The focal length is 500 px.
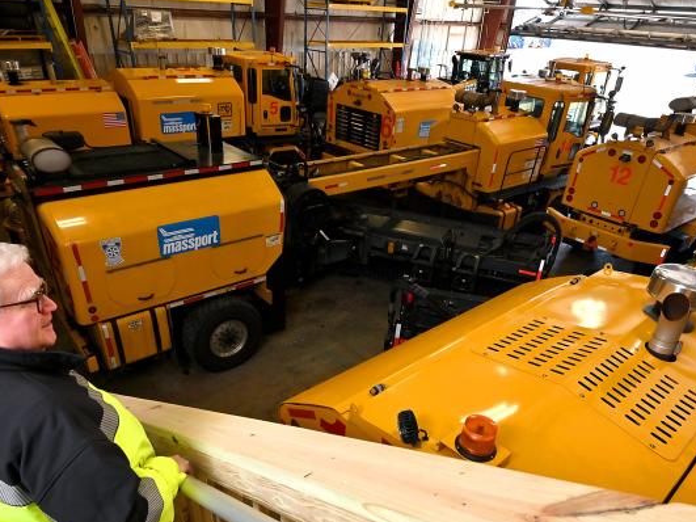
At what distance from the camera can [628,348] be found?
234 cm

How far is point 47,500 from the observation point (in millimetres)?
1227

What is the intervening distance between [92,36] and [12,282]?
1306cm

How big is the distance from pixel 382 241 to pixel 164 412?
5.21 m

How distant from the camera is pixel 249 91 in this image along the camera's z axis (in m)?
10.4

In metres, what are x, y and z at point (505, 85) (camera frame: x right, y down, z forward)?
(2.81, -3.05, 9.38)

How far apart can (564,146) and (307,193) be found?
5.74 meters

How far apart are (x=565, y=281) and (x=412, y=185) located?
6193 mm

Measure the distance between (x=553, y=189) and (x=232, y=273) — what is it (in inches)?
298

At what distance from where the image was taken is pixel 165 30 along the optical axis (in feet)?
41.1

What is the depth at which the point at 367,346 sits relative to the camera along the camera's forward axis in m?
6.20

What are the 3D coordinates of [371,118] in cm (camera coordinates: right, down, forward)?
(40, -237, 890)

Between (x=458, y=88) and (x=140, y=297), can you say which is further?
(x=458, y=88)

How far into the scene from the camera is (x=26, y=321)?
4.69 feet

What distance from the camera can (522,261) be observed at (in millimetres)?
5408

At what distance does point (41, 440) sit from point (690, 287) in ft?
8.61

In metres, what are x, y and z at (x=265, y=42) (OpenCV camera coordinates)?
(-2.37, -6.12, 15.14)

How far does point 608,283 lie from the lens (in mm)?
2954

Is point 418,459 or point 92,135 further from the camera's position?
point 92,135

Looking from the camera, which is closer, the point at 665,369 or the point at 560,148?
the point at 665,369

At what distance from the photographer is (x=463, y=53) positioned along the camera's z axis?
14.4m

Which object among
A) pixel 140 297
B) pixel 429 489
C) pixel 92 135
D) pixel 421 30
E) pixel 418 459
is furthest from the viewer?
pixel 421 30

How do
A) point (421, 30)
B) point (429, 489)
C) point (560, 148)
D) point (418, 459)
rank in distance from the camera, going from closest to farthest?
point (429, 489) < point (418, 459) < point (560, 148) < point (421, 30)
